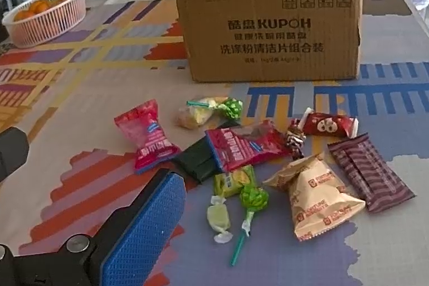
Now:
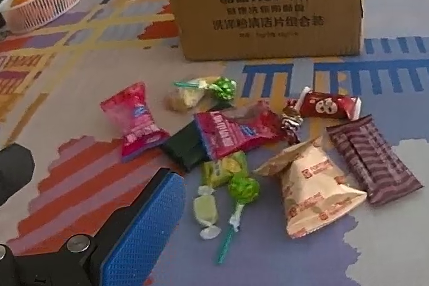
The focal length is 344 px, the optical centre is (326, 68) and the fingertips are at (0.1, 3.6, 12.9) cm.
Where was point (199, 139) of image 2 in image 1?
[210, 154]
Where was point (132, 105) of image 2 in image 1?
[145, 121]
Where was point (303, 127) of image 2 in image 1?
[306, 144]
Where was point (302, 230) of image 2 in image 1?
[308, 234]
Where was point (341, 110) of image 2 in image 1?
[340, 129]
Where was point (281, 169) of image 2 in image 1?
[289, 179]
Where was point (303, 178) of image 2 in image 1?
[309, 188]
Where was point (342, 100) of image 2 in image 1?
[341, 119]
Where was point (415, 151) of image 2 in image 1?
[408, 166]
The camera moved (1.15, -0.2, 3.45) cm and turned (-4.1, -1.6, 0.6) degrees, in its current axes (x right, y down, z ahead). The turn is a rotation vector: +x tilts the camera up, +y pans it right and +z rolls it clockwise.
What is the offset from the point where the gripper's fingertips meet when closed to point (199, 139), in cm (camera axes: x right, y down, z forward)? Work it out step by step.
Match in image 1: (210, 154)
Lens distortion: significant, but it mostly cancels in the depth
Without the rotation = (210, 154) rotated by (4.1, 1.6, -0.6) degrees = (223, 129)
Shift in x = 223 - 199 = 24 px
Pixels from centre = 223 - 326 = -103 px
Depth = (focal length · move right - pixels from centre · move ahead) / shift = (344 · 1.15 - (-103) · 3.45) / 24 = (395.6 - (-355.35)) / 24 = 750.95 / 24 = 31.3 cm
Right of the camera ≈ -12.4 cm
Down from the camera ≈ 6.9 cm
From the fingertips = (right, down, depth) - fingertips = (-12.4, 6.9, 31.3) - (0.1, 3.6, 12.9) = (-12.5, 3.3, 18.4) cm
If I closed now, would that point be between the fingertips? no
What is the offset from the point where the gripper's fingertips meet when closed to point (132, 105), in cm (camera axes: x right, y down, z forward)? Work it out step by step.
Match in image 1: (145, 121)
Lens distortion: too large to triangulate
Depth by eye ≈ 30.9 cm
Right of the camera ≈ -19.8 cm
Down from the camera ≈ 3.8 cm
From the fingertips = (right, down, depth) - fingertips = (-19.8, 3.8, 30.9) - (0.1, 3.6, 12.9) = (-19.9, 0.2, 18.0) cm
If I closed now, would that point be between the fingertips? no
